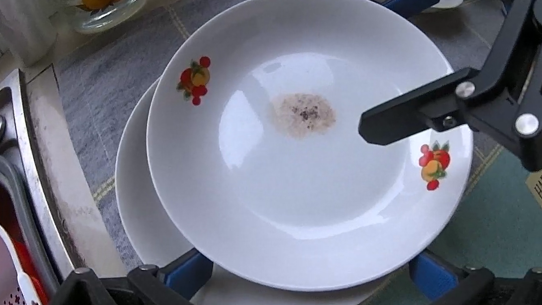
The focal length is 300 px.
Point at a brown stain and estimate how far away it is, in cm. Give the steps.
Position in the image: (305, 114)
Edges: (272, 117), (335, 114)
Size in pixels = sqrt((335 - 272)**2 + (117 - 114)**2) = 63 px
Physical size ~ 3.7 cm
Depth = focal length * physical size / size in pixels = 300 * 3.7 / 63 = 17.6 cm
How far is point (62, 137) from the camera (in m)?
0.173
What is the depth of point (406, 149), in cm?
16.6
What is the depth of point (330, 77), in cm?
18.0
